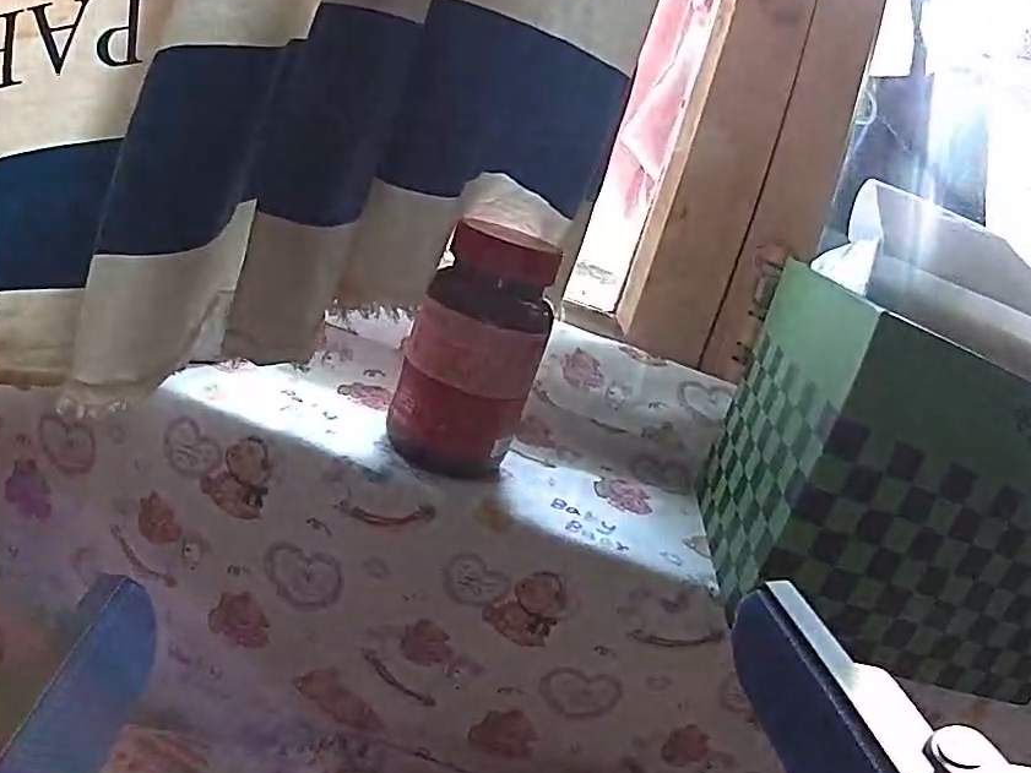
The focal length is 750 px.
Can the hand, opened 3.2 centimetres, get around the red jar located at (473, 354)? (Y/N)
N.
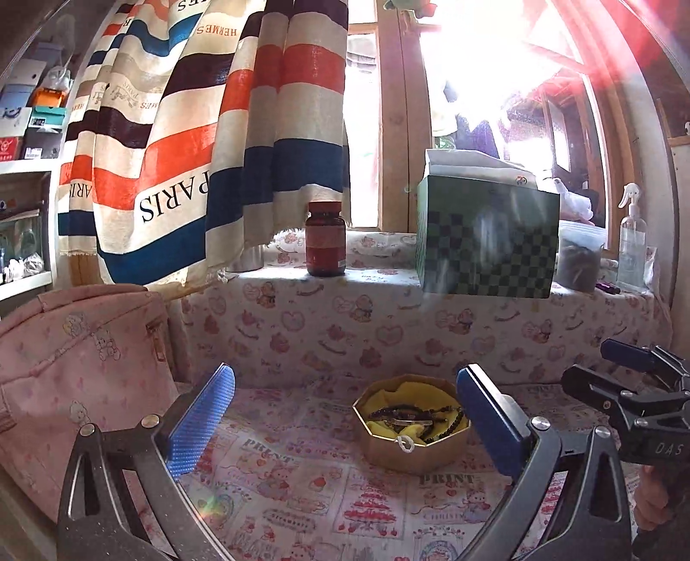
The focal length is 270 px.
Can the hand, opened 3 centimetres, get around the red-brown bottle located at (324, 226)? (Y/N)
N.
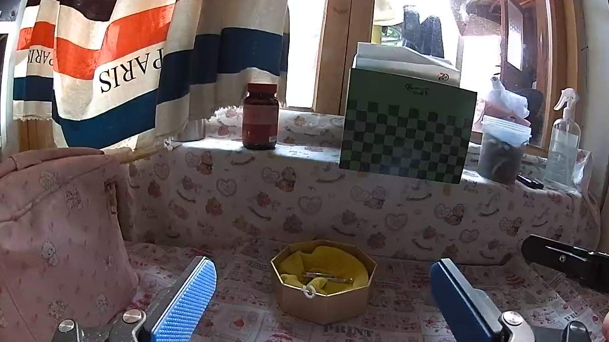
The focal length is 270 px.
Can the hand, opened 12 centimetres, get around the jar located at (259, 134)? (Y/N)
Y.
